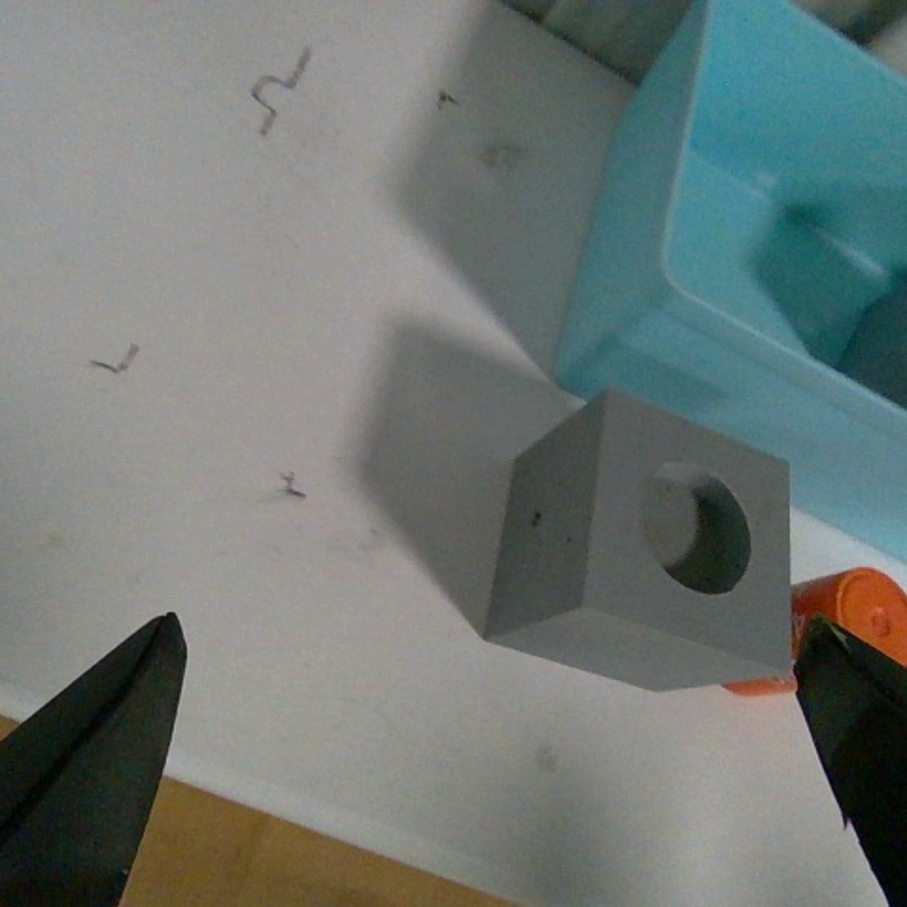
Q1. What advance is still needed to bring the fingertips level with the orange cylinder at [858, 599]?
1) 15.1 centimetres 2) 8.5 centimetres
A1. 1) 15.1 centimetres

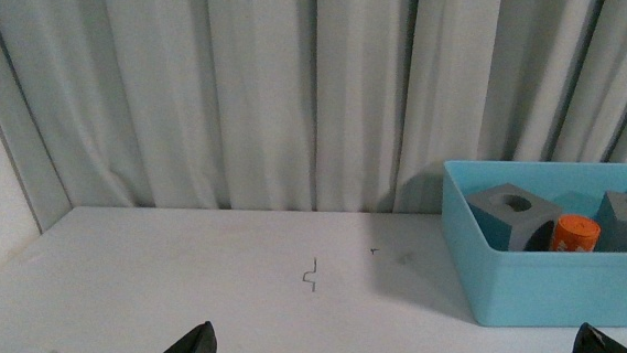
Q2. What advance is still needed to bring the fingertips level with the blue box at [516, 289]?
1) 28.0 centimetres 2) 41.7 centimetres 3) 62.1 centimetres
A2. 1) 28.0 centimetres

